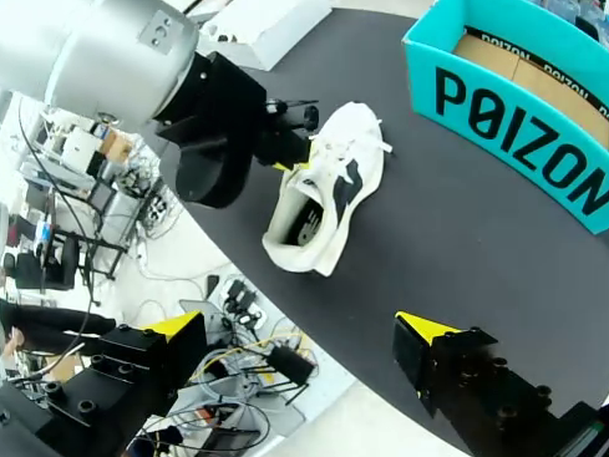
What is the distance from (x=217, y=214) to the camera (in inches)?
20.44

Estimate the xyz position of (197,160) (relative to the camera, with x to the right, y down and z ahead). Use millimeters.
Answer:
(-87, -56, 198)

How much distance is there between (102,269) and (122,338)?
2.816m

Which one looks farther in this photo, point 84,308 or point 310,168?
point 84,308

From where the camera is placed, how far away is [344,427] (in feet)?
3.065

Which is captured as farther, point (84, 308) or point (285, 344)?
point (84, 308)

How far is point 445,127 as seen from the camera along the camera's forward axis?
373 millimetres

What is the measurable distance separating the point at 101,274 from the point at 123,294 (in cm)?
58.4

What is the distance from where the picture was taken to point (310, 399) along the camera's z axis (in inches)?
37.76

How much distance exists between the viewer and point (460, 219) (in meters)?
0.336

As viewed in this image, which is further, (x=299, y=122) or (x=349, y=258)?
(x=349, y=258)

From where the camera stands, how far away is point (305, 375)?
0.985m

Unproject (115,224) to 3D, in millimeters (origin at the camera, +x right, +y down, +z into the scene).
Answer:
(-1507, -23, 1714)

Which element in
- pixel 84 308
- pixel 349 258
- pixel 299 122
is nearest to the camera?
pixel 299 122

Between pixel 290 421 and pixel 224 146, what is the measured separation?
1.074 metres

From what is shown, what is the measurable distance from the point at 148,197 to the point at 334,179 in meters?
1.957

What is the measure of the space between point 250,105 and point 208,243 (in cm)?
145.0

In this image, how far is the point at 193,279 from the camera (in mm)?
1507

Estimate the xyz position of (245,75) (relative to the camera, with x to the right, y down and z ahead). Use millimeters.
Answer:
(-48, -127, 188)

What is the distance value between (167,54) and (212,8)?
4719 millimetres

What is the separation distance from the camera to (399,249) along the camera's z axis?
1.192 ft

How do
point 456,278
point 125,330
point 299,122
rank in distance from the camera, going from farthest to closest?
point 456,278 > point 299,122 > point 125,330

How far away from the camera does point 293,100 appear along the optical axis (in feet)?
1.702
